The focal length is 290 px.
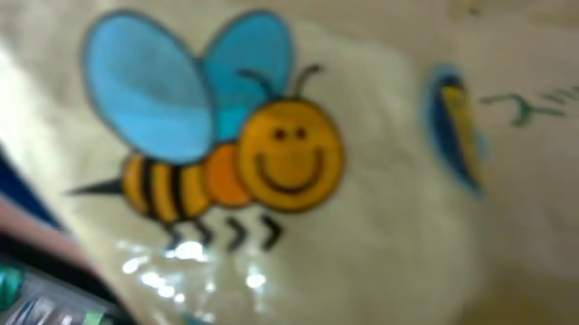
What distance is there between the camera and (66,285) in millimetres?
248

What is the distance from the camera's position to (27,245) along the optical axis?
25.4cm

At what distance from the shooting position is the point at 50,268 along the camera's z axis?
24.9 centimetres

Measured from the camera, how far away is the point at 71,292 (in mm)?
250

